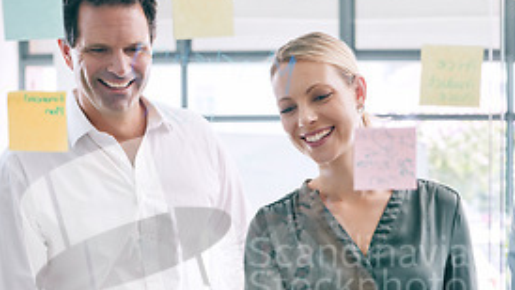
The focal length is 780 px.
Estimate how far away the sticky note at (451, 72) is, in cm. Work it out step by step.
Opposite edges: (420, 76), (481, 76)
Real span ≈ 11.4 cm
Span in pixels = 481 - 420 = 61 px
Distance from the camera = focal length * real span / span in pixels = 780 * 11.4 / 61 = 145.8 cm
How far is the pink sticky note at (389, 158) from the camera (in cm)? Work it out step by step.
Opposite edges: (385, 126), (385, 190)
Real span ≈ 12.0 cm
Span in pixels = 190 - 126 = 64 px
Distance from the camera = focal length * real span / span in pixels = 780 * 12.0 / 64 = 146.2 cm
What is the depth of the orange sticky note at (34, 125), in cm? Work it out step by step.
Opposite edges: (7, 121), (67, 121)
Real span ≈ 11.1 cm
Span in pixels = 67 - 7 = 60 px
Distance from the camera = focal length * real span / span in pixels = 780 * 11.1 / 60 = 144.3 cm
